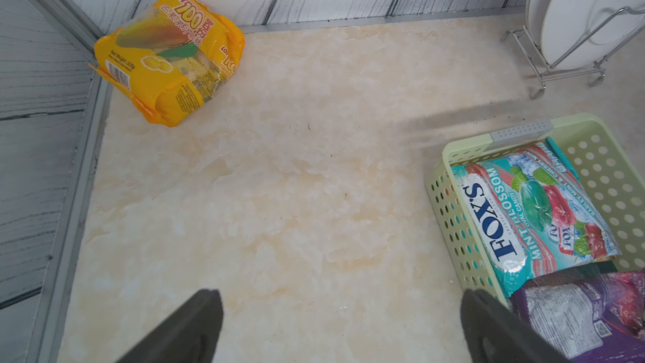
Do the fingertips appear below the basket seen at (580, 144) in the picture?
Yes.
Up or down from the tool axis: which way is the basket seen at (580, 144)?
To aim directly at the basket seen at (580, 144), the end effector must shift, in its own frame, down.
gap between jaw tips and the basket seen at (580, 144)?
Straight-line range from the fingertips to the basket seen at (580, 144): 39.3 centimetres.
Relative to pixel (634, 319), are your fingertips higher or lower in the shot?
The fingertips are higher in the shot.
